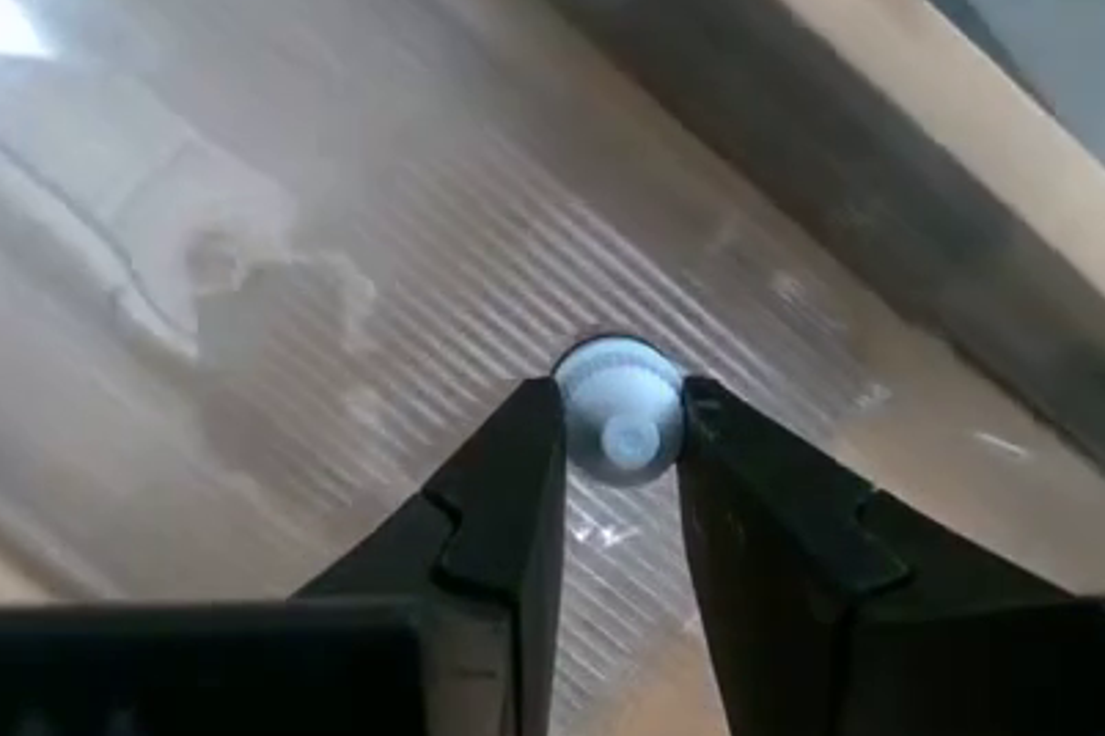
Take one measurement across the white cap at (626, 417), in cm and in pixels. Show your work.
True span ≈ 1.8 cm
Opposite edges: (610, 338), (640, 481)
Span in pixels = √((640 − 610)² + (481 − 338)²) = 146 px
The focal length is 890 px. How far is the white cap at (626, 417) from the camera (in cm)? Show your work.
Distance = focal length × true span ÷ span in pixels = 890 × 1.8 ÷ 146 = 11.0 cm
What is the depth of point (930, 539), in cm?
6.5
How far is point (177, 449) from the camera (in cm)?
15.2
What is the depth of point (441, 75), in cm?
15.0
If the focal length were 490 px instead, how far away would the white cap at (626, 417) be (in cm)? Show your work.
Distance = focal length × true span ÷ span in pixels = 490 × 1.8 ÷ 146 = 6.0 cm
